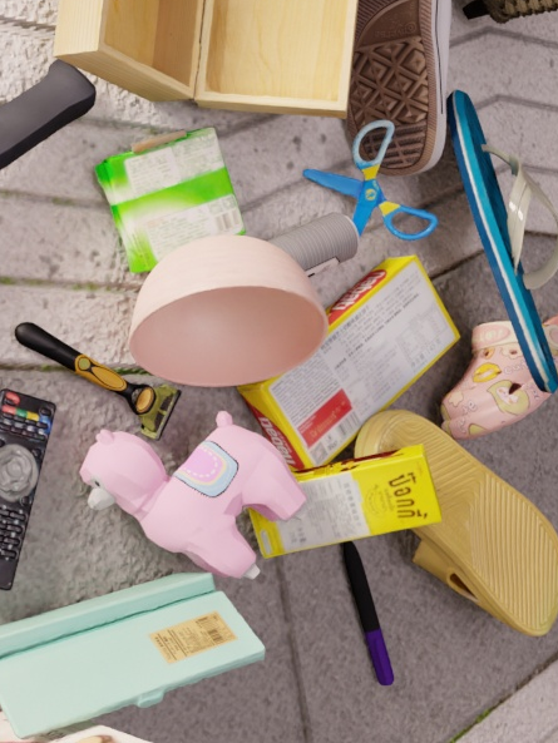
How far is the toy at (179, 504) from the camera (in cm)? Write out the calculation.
Endpoints: (80, 468), (259, 572)
Real size ≈ 15.7 cm
Size in the image = √((259 − 80)² + (572 − 468)²) = 207 px
Focal length ≈ 1150 px
Depth = focal length × real size ÷ size in the image = 1150 × 15.7 ÷ 207 = 87.2 cm
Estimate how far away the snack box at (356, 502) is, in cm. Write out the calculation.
Endpoints: (251, 524), (433, 482)
Real size ≈ 15.0 cm
Size in the image = √((433 − 251)² + (524 − 482)²) = 187 px
Depth = focal length × real size ÷ size in the image = 1150 × 15.0 ÷ 187 = 92.2 cm
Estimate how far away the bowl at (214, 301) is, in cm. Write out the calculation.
Endpoints: (131, 317), (327, 317)
Real size ≈ 15.0 cm
Size in the image = 327 − 131 = 196 px
Depth = focal length × real size ÷ size in the image = 1150 × 15.0 ÷ 196 = 88.0 cm
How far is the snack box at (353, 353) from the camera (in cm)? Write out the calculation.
Endpoints: (269, 439), (436, 289)
Real size ≈ 19.3 cm
Size in the image = √((436 − 269)² + (439 − 289)²) = 224 px
Depth = focal length × real size ÷ size in the image = 1150 × 19.3 ÷ 224 = 99.1 cm
